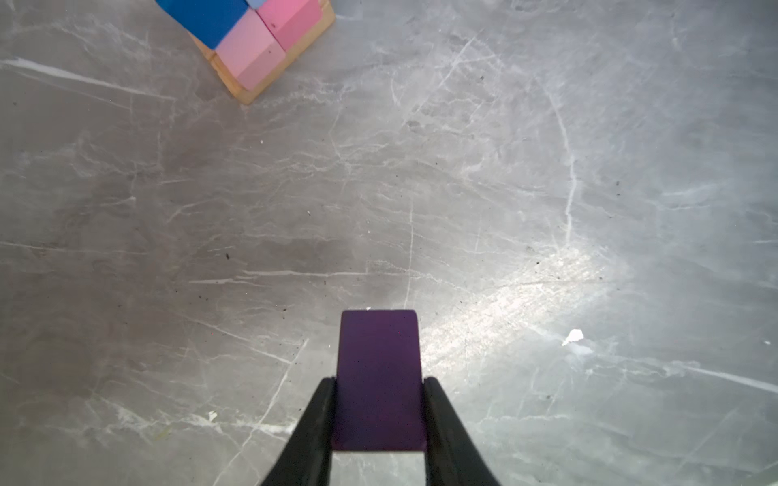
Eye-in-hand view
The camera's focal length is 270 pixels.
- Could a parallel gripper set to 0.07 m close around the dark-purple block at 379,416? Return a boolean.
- true
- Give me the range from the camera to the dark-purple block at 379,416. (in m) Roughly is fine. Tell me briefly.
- That's 0.09 m.
